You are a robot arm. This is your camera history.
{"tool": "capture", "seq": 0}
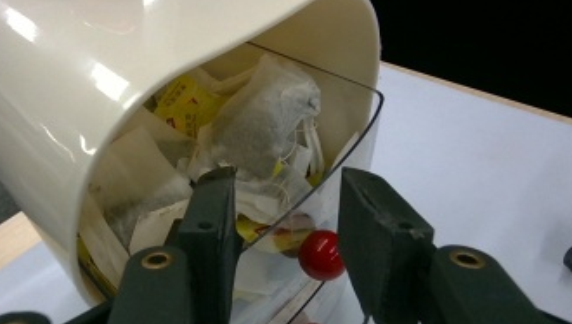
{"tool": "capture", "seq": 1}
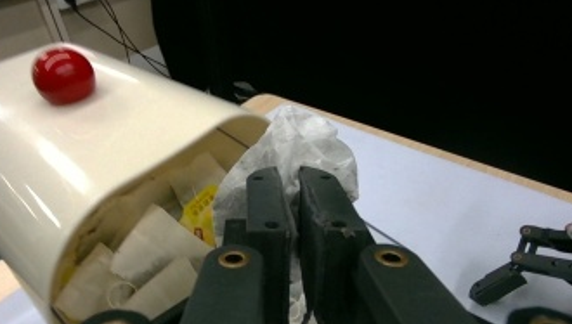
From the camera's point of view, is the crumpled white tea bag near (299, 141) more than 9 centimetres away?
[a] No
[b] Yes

[b]

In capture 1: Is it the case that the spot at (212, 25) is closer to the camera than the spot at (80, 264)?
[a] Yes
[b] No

[b]

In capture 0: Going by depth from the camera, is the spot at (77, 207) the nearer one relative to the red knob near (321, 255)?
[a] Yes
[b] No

[a]

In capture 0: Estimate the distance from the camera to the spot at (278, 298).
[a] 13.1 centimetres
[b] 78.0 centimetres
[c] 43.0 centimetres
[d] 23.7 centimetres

[a]

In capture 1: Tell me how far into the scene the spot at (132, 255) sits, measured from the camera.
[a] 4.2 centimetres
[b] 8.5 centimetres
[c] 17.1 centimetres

[c]

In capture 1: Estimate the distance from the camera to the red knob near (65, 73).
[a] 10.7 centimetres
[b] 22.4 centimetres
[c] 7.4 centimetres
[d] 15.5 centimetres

[d]

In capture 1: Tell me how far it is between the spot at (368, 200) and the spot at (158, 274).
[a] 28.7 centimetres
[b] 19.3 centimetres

[a]

